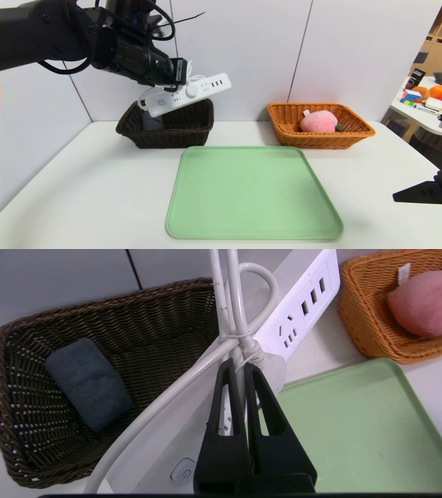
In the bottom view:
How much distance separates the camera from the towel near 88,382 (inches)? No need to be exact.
11 inches.
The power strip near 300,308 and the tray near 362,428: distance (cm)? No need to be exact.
28 centimeters.
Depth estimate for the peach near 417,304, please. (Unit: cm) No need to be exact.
40 centimeters.
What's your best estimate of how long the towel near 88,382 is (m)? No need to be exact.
0.11 meters.
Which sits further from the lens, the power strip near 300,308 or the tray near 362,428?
The tray.
